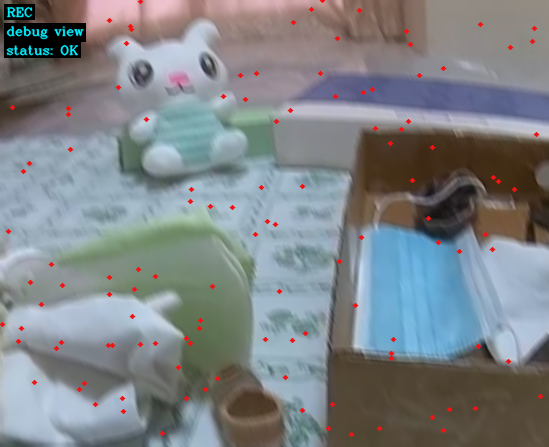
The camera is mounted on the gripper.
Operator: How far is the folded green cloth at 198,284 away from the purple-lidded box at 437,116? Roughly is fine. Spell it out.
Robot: four hundred nine millimetres
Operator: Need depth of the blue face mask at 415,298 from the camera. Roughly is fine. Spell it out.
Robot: three hundred fifty-nine millimetres
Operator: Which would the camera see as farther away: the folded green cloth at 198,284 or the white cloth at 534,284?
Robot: the white cloth
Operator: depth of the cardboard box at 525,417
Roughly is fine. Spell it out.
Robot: two hundred five millimetres
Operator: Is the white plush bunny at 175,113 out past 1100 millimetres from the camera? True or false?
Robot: false
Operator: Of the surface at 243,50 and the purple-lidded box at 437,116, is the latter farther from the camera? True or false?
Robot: false
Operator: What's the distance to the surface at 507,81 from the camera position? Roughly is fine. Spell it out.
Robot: one thousand one hundred two millimetres
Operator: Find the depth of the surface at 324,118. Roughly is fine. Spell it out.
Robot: five hundred eighty-two millimetres
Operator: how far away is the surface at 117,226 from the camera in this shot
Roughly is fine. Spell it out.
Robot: four hundred ninety-four millimetres
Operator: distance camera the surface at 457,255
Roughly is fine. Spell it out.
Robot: three hundred ninety-eight millimetres
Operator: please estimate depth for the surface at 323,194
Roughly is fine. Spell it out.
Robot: five hundred forty-three millimetres
